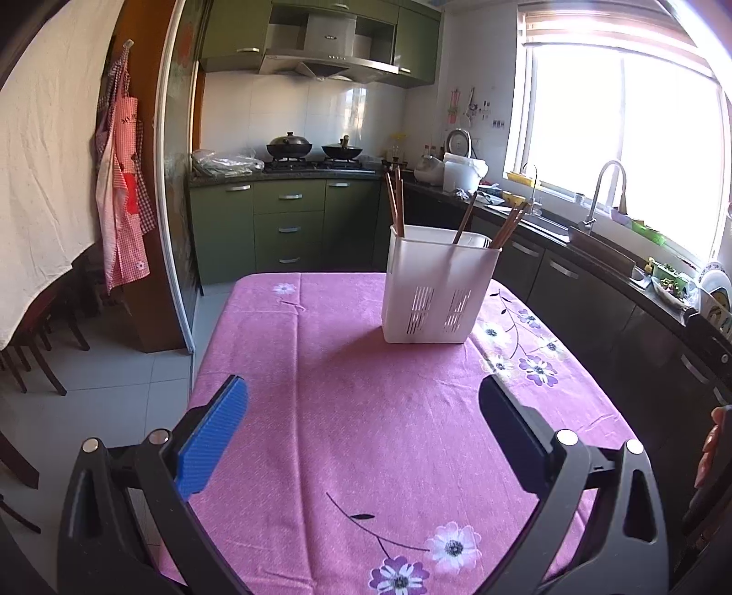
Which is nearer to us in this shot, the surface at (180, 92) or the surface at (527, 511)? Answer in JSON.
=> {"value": "surface at (527, 511)"}
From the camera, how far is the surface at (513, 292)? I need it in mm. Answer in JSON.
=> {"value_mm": 1026}
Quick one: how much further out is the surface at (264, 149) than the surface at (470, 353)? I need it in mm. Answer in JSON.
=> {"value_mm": 1439}
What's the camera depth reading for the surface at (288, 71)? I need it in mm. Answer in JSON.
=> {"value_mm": 1561}
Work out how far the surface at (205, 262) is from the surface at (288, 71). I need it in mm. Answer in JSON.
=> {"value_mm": 1570}
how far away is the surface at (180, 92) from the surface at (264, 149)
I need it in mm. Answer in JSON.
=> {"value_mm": 924}
